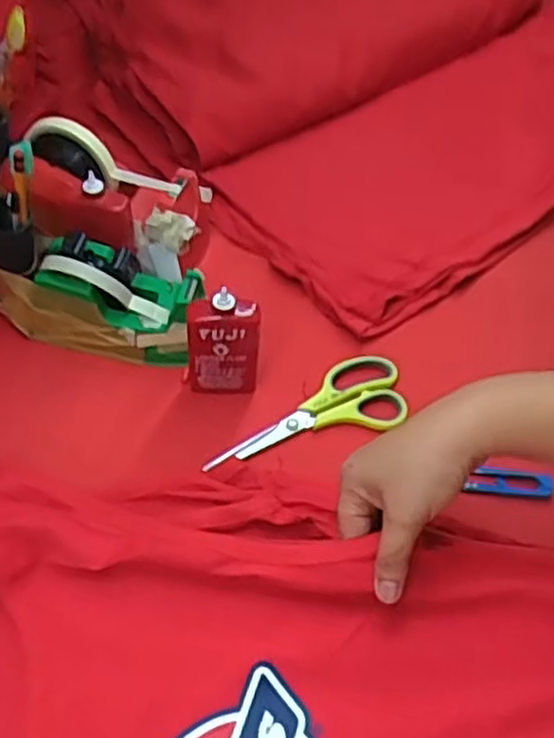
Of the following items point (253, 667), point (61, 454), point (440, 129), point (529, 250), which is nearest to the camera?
point (253, 667)

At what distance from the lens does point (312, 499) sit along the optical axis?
22.49 inches

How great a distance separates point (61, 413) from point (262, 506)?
0.661ft

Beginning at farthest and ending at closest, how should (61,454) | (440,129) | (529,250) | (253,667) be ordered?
(440,129)
(529,250)
(61,454)
(253,667)

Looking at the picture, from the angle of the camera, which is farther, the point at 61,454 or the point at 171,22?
the point at 171,22

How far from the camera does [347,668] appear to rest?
498mm

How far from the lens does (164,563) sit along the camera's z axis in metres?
0.510

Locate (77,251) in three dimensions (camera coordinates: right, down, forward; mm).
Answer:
(-163, -95, 618)

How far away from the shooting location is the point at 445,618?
1.687ft

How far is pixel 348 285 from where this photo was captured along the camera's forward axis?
28.09 inches

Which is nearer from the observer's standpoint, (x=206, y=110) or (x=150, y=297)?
(x=150, y=297)

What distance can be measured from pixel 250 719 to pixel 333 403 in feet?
0.870

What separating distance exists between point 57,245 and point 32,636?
0.325m

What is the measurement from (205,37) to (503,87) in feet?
1.086

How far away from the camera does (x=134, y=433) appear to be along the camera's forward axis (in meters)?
0.631

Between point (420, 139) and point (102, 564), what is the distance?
1.852 feet

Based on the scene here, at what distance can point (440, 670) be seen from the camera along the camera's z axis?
1.638 feet

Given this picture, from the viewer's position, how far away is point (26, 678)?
1.555 ft

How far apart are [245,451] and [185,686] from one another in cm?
19.2

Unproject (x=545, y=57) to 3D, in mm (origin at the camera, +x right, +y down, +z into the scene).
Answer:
(296, -344, 878)

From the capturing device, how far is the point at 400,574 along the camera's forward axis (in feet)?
1.611

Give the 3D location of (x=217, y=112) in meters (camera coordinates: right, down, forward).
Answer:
(-0.065, -0.276, 0.835)

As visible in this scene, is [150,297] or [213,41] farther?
[213,41]
